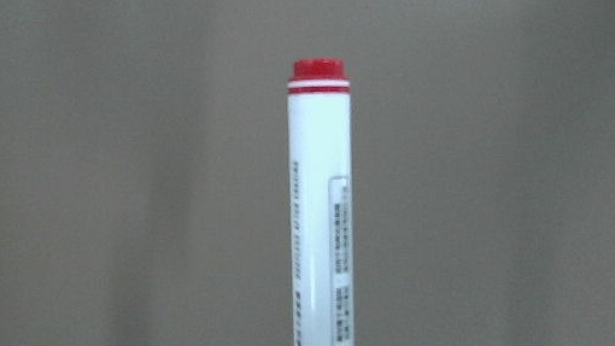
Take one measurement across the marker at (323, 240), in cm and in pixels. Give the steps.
Physical size ≈ 1.3 cm
Edges: (292, 241), (351, 240)
Size in the image = √((351 − 292)² + (241 − 240)²) = 59 px
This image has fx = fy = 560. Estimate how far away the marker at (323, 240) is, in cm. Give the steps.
Distance = focal length × physical size ÷ size in the image = 560 × 1.3 ÷ 59 = 12.3 cm
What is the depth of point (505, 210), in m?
0.27
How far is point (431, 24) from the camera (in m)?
0.27
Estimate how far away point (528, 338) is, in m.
0.27
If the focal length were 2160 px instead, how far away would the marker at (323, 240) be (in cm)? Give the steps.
Distance = focal length × physical size ÷ size in the image = 2160 × 1.3 ÷ 59 = 47.6 cm
